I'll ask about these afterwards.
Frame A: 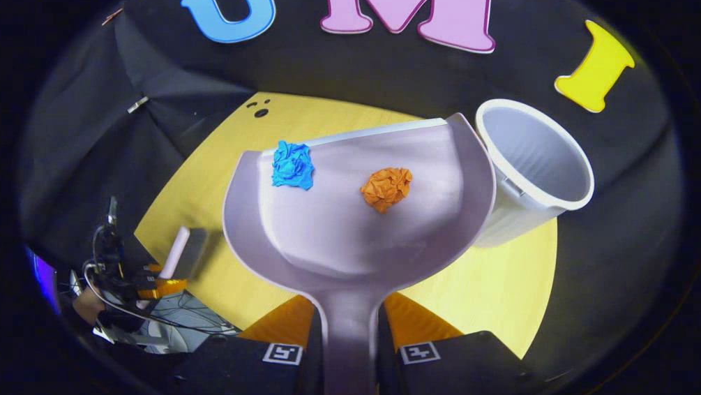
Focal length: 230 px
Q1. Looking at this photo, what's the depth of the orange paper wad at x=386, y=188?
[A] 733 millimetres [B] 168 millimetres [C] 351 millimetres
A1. [B]

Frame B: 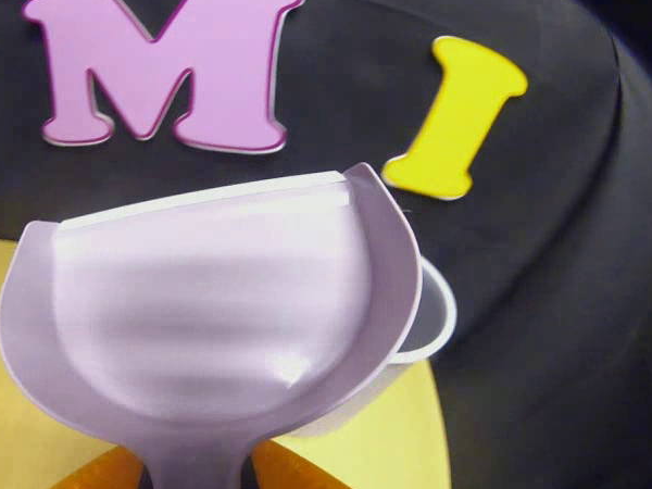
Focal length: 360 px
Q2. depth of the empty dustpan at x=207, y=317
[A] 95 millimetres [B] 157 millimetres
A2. [B]

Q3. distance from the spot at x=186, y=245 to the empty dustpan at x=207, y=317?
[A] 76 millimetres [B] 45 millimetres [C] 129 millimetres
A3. [B]

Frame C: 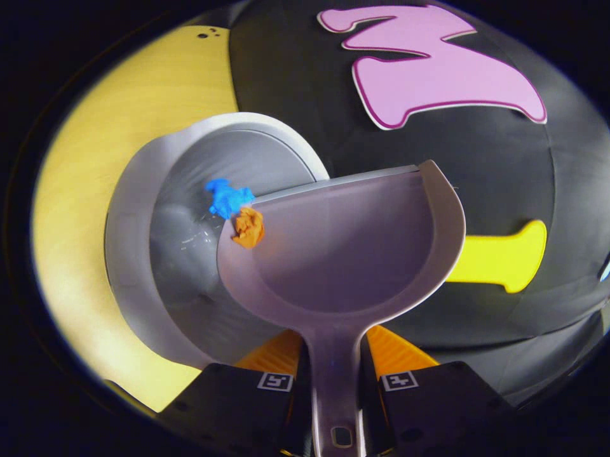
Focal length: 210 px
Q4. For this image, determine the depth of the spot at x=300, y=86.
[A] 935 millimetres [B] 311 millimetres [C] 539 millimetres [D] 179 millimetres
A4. [B]

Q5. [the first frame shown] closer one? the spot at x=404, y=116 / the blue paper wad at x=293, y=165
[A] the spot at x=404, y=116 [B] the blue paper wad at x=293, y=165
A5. [B]

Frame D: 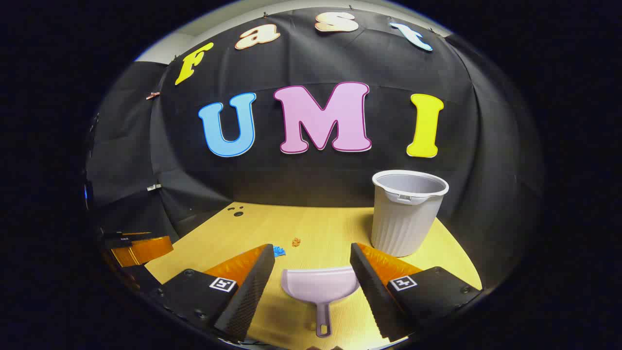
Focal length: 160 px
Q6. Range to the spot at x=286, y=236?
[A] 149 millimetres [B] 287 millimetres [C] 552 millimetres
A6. [C]

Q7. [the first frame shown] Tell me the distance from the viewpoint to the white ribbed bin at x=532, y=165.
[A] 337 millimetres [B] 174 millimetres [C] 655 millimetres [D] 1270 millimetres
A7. [A]

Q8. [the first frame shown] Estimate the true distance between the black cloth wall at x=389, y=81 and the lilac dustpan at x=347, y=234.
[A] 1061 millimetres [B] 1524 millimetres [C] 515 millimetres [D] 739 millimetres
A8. [C]

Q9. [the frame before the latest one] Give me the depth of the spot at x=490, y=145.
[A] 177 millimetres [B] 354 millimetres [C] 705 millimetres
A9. [A]

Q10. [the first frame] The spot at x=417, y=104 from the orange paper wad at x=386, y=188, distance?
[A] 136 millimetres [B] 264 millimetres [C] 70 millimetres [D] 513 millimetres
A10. [D]

